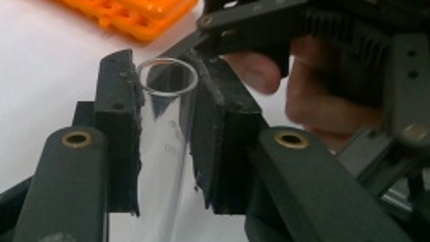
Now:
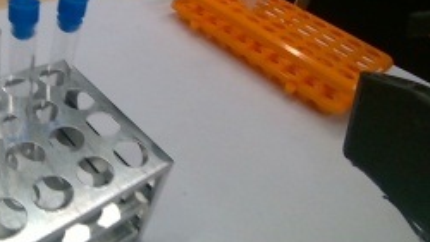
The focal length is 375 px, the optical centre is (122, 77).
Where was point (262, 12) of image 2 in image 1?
out of view
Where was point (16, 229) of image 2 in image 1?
out of view
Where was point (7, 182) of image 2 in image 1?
out of view
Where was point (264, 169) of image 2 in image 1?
[62, 112]
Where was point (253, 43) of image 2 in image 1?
out of view
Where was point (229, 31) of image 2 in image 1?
out of view
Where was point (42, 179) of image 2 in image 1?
out of view
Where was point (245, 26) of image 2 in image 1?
out of view
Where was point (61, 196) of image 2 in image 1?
out of view
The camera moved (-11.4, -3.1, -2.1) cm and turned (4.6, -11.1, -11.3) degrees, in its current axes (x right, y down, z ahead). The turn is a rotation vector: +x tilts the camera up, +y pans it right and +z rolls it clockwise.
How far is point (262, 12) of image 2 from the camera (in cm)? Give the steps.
In image 1: out of view, so can't triangulate
Depth ≈ 44.5 cm
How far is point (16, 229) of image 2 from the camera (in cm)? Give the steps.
In image 1: out of view, so can't triangulate
Depth ≈ 14.8 cm
